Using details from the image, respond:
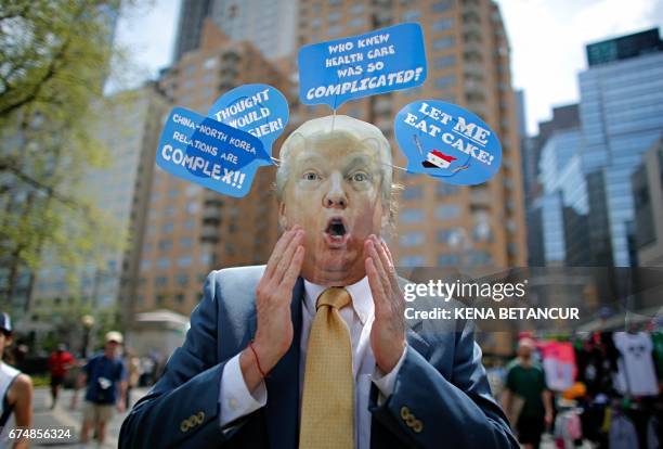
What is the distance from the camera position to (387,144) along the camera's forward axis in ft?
5.06

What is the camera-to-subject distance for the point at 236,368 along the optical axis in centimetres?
128

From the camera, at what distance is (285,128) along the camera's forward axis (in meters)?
1.75

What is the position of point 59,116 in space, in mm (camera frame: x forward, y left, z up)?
(8047, 4706, 1862)

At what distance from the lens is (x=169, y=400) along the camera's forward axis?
51.9 inches

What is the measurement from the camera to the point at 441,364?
1404mm

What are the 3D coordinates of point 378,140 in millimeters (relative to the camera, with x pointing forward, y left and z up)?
(1486, -150, 268)

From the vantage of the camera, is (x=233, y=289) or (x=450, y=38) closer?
(x=233, y=289)

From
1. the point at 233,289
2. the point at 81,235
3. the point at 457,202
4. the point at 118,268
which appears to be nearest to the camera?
the point at 233,289

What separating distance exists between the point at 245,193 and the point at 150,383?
75.1 ft

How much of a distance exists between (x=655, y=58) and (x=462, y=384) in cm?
655

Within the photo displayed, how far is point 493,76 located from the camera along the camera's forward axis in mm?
51906

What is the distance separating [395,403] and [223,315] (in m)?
0.61

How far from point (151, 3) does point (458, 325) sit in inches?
315

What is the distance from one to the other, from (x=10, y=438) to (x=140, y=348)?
36010 mm

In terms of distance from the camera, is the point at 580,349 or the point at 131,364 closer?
the point at 580,349

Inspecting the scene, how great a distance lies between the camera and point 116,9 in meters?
7.99

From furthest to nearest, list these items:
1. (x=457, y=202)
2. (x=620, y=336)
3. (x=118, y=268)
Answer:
(x=118, y=268)
(x=457, y=202)
(x=620, y=336)

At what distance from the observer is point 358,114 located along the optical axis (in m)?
51.0

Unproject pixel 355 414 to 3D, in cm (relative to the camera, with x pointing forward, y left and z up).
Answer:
(135, -7, -55)

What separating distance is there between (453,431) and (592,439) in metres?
7.85

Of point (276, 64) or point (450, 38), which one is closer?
point (450, 38)

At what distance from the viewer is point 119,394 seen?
7.68 meters
